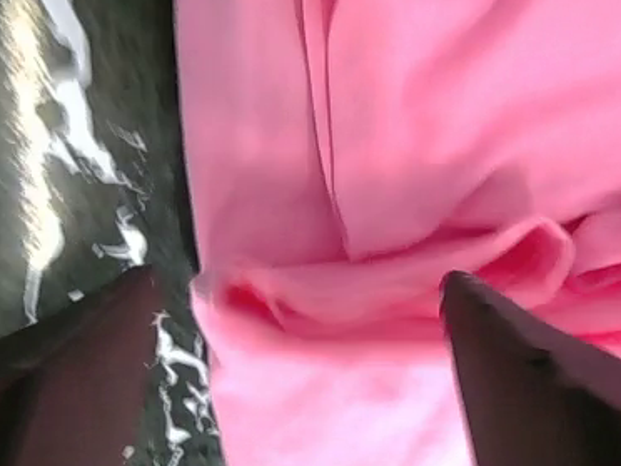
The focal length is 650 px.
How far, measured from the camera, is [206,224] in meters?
0.212

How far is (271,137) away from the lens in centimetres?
20.2

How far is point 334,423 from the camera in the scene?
0.261m

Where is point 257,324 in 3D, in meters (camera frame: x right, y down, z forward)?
(-0.018, 0.030, 0.220)

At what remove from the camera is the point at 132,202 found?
0.686 ft

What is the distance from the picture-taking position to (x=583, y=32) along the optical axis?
0.650ft

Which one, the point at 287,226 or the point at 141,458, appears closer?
the point at 287,226

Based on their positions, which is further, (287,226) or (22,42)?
(287,226)

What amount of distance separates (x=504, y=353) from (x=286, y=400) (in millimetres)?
163

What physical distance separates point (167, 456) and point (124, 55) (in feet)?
0.523

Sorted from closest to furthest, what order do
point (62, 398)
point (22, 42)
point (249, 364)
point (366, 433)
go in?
point (62, 398), point (22, 42), point (249, 364), point (366, 433)

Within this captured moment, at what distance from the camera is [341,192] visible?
0.206 meters

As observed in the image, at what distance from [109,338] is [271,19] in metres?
0.111

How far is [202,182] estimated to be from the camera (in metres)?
0.205

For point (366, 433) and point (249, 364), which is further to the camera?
point (366, 433)

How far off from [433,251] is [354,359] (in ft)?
0.172

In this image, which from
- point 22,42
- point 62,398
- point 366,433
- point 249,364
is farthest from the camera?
point 366,433

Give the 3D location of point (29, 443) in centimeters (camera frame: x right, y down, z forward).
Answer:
(-3.4, 2.5, 8.0)

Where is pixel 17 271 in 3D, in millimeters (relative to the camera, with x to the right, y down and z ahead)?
(-97, 13, 214)

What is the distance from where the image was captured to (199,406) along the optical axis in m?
0.253

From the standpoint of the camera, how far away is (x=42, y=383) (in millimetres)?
84

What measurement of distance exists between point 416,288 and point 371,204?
0.099 feet

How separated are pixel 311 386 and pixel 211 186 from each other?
0.298ft
